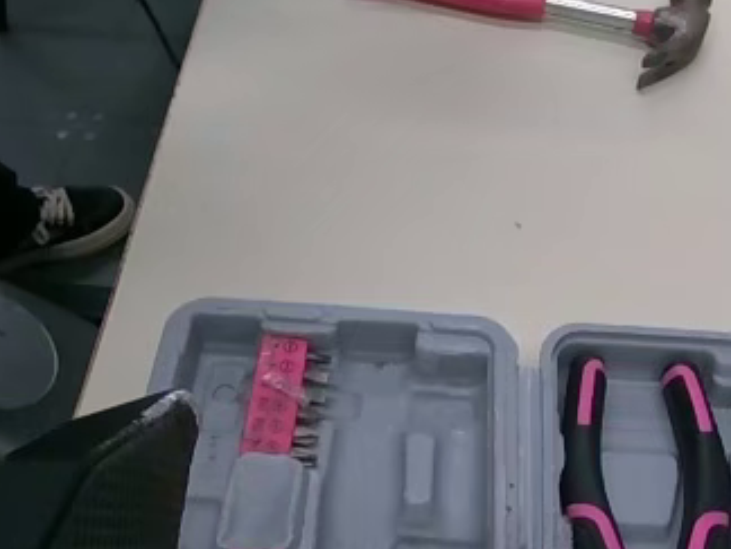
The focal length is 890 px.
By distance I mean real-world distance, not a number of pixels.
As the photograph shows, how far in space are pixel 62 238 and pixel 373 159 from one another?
0.930 meters

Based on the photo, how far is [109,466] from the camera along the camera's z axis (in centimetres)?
7.7

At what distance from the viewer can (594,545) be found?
25.4cm

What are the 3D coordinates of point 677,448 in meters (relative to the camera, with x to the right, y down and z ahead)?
(0.103, 0.057, 0.279)

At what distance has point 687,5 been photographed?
428 mm

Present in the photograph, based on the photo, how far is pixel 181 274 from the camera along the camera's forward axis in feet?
1.153

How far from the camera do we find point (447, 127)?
39.7 centimetres

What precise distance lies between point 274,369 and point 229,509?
0.055 m

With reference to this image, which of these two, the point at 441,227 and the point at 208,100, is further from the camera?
the point at 208,100

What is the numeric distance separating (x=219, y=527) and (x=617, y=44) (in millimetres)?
301

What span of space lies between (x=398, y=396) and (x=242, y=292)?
78 millimetres

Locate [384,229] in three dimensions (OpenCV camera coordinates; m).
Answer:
(0.008, -0.017, 0.360)

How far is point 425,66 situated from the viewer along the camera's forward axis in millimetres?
426

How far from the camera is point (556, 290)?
0.336 metres

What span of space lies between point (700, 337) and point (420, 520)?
117 mm

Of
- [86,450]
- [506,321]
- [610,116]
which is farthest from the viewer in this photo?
[610,116]

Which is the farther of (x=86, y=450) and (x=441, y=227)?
(x=441, y=227)

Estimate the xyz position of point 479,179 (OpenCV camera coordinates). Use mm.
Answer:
(48, -39, 376)

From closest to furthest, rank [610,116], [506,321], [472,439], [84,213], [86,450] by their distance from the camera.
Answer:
[86,450] < [472,439] < [506,321] < [610,116] < [84,213]

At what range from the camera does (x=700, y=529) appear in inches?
10.04

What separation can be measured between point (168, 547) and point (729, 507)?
22.3cm

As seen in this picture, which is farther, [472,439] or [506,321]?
[506,321]

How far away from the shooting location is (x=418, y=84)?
1.371 ft
